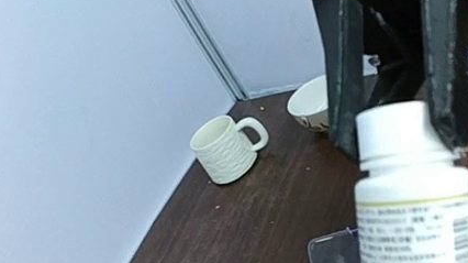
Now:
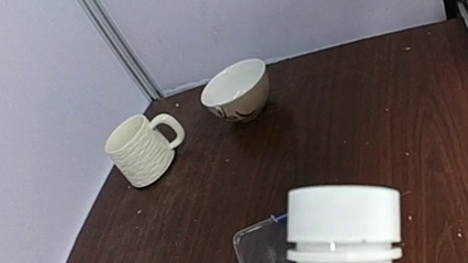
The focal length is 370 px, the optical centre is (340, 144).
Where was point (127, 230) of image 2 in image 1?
[204, 223]
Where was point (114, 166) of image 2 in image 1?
[196, 161]
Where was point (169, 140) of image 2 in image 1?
[253, 142]
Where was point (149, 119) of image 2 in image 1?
[236, 121]
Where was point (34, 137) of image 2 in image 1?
[121, 126]
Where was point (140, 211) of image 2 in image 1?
[218, 207]
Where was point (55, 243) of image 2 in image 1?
[131, 226]
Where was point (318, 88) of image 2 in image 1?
hidden
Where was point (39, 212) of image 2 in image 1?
[118, 196]
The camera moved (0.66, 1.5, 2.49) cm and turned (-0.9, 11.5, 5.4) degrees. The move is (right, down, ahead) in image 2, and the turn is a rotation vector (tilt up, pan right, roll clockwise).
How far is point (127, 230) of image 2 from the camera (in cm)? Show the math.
Same point in image 1: (204, 223)
Lens distortion: too large to triangulate
Depth by eye ≈ 50.5 cm
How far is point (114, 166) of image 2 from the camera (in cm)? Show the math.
Same point in image 1: (196, 161)
Lens distortion: too large to triangulate
Depth by eye ≈ 65.4 cm
